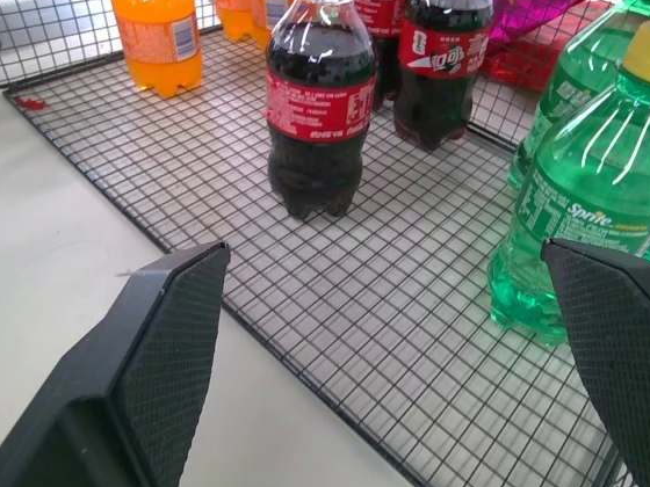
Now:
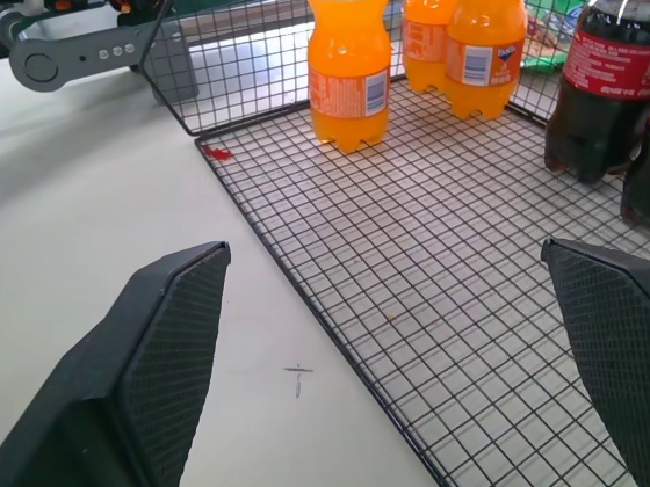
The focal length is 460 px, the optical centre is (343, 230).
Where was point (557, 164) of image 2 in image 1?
hidden
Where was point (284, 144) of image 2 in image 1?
[103, 92]
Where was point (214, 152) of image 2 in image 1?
[27, 103]
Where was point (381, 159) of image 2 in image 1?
[199, 101]
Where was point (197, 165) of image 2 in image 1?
[9, 116]
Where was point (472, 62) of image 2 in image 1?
[272, 9]
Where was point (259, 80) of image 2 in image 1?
[67, 29]
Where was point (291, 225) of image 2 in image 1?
[117, 164]
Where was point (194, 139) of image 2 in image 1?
[2, 91]
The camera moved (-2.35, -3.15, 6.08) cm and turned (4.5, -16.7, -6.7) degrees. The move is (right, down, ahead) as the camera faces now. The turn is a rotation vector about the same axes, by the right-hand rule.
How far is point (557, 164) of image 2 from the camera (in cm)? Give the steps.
Same point in image 1: hidden, so can't triangulate
Depth ≈ 33.8 cm
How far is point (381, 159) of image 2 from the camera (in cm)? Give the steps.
Same point in image 1: (199, 101)
Lens distortion: small
Corrected for the turn = (199, 101) rotated by (-4.5, 16.7, 6.7) degrees = (351, 137)
Disparity in x = 351 - 381 = -30 px
Pixels from centre = 351 - 343 = 8 px
Depth = (focal length · move right - pixels from centre · move ahead) / disparity = (460 · (-2.35) - 8 · 6.08) / (-30) = (-1081 - 48.64) / (-30) = -1129.64 / (-30) = 37.7 cm
